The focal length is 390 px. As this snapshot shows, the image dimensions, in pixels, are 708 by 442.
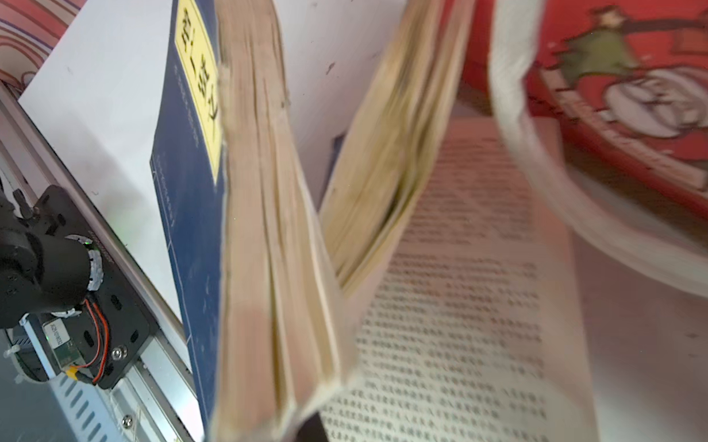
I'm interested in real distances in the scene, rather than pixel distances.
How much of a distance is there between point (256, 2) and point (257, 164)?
5.4 centimetres

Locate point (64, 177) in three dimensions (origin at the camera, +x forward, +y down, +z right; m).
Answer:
(0.360, -0.042, -0.314)

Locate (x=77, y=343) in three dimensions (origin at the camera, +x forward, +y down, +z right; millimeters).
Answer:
(314, 105, -249)

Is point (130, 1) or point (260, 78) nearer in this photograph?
point (260, 78)

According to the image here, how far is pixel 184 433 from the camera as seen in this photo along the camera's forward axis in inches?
11.69

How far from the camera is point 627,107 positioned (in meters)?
0.214

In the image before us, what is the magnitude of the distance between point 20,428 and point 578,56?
1.647 feet

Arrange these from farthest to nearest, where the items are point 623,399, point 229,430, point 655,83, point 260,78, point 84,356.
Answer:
point 84,356, point 623,399, point 655,83, point 260,78, point 229,430

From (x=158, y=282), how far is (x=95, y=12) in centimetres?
32.7

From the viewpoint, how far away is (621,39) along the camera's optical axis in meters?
0.179

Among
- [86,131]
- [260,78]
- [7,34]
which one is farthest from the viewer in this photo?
[7,34]

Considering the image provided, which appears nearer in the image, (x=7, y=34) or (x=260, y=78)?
(x=260, y=78)

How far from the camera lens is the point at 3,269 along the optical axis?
0.220 m

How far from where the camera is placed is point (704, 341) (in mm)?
261

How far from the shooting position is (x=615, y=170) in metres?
0.278

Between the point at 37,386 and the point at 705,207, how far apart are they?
512 mm

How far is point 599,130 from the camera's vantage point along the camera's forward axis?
9.69 inches

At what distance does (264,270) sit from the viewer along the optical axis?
0.082 metres

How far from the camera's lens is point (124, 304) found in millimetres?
313

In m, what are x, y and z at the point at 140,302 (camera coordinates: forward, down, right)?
(0.318, 0.069, -0.190)

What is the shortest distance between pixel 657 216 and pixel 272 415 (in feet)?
0.908

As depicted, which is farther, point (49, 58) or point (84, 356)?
point (49, 58)

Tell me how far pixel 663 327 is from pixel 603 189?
7.6 centimetres
